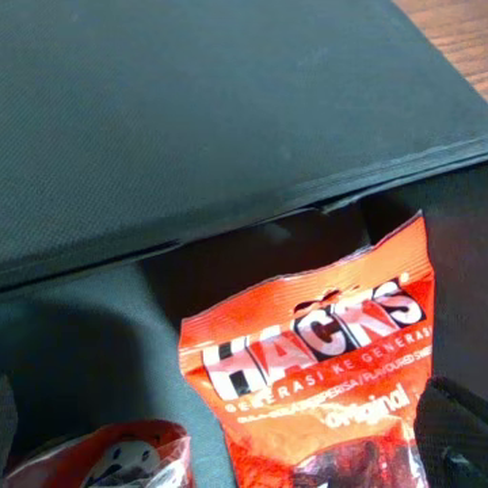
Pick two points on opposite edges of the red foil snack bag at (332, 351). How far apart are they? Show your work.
Real size ~ 9.2 cm
Opposite edges: (181, 354), (430, 350)
Size in pixels = sqrt((430 - 181)**2 + (354 - 350)**2) = 249 px
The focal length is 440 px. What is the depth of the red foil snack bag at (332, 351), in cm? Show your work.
Depth = focal length * real size / size in pixels = 440 * 9.2 / 249 = 16.3 cm
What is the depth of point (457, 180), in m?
0.164
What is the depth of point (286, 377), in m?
0.150
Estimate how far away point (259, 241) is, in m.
0.198
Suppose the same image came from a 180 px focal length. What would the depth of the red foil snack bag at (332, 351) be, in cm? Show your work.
Depth = focal length * real size / size in pixels = 180 * 9.2 / 249 = 6.7 cm
